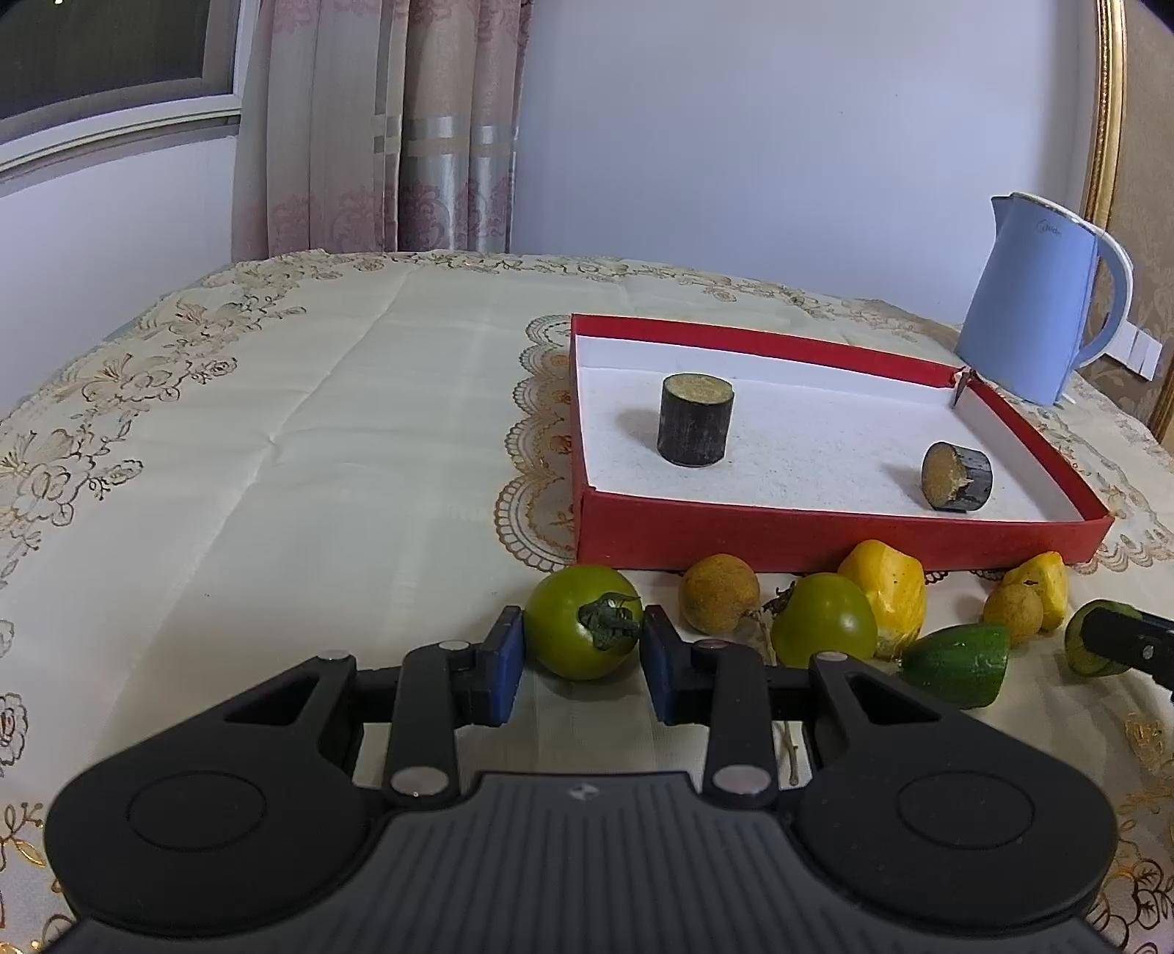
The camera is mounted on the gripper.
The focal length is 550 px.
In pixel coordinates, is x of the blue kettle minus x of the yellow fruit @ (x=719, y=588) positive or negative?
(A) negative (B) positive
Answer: (B)
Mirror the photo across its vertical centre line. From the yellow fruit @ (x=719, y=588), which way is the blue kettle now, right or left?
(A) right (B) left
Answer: (B)
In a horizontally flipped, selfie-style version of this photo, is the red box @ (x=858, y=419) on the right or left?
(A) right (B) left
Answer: (B)
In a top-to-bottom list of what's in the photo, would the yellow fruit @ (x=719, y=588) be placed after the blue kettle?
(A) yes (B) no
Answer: (A)
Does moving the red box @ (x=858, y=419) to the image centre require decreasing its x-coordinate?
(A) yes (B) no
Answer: (A)
